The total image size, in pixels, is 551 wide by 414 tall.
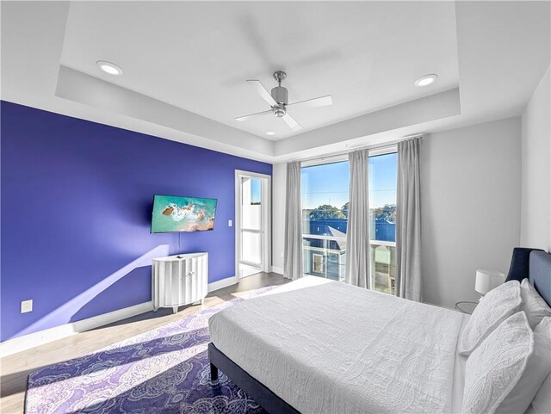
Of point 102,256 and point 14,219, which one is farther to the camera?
point 102,256

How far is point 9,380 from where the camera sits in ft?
6.62

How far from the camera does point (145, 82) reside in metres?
2.58

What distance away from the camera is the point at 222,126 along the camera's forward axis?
3783 millimetres

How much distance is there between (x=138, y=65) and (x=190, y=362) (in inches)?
115

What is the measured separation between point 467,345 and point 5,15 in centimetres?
342

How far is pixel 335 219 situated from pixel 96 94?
3.96m

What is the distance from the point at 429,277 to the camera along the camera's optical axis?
11.0 feet

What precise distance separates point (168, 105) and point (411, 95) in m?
3.10

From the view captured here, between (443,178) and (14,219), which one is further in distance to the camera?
(443,178)

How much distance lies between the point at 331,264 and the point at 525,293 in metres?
3.22

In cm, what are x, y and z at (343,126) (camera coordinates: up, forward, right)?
(126, 368, 108)

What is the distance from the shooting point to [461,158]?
10.2ft

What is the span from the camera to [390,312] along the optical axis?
2.04 m

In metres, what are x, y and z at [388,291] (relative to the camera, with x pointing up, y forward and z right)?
(-1.37, 3.78, 1.84)

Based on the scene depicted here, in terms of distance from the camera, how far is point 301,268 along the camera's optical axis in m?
4.88

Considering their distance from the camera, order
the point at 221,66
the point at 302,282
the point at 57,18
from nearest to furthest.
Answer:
the point at 57,18
the point at 221,66
the point at 302,282

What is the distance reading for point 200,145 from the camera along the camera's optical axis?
3.93m

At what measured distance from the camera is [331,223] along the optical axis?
4586 millimetres

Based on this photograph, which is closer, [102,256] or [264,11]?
[264,11]

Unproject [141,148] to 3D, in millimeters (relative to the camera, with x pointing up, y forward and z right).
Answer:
(841, 3350, -1924)

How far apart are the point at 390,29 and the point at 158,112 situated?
2680mm

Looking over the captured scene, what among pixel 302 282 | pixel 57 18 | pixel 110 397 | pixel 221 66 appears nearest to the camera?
pixel 57 18
